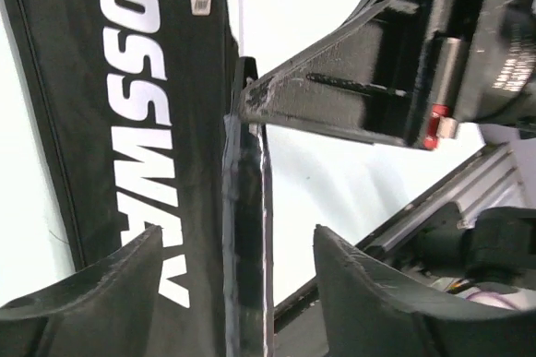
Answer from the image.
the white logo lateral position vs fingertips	10 cm to the left
